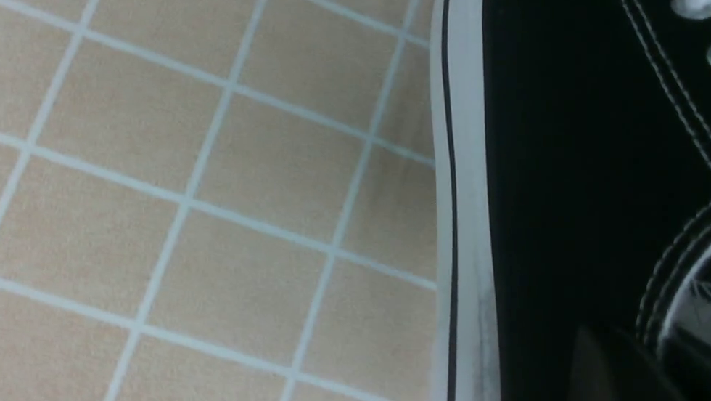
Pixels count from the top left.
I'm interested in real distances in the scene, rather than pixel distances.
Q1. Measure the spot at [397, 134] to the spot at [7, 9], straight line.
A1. 136 mm

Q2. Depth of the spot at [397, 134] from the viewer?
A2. 238 mm

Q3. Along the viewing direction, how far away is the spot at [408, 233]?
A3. 231 mm

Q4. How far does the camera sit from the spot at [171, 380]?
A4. 207 mm

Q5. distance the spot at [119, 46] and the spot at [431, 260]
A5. 129 mm

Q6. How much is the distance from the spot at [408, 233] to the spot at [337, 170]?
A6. 34 mm

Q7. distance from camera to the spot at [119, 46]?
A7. 224 mm

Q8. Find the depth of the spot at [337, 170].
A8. 231 mm

